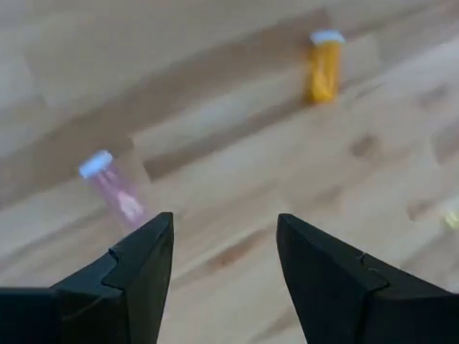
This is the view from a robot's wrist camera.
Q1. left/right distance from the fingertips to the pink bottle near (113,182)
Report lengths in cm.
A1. Left 8.5 cm

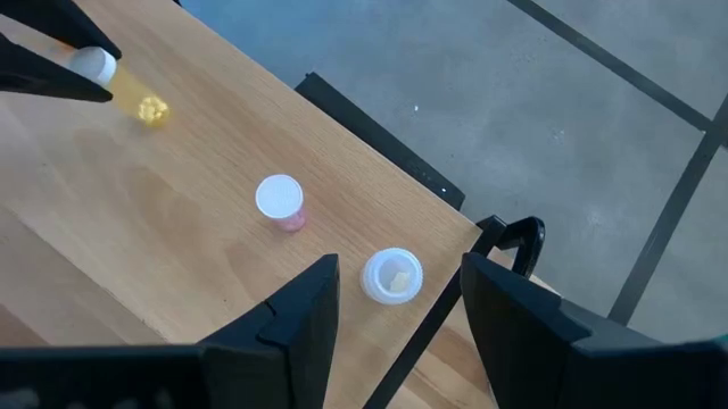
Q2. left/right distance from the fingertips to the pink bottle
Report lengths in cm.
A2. Left 6.3 cm

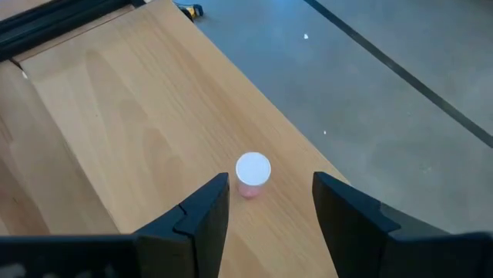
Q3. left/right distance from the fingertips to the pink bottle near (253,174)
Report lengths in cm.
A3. Left 0.9 cm

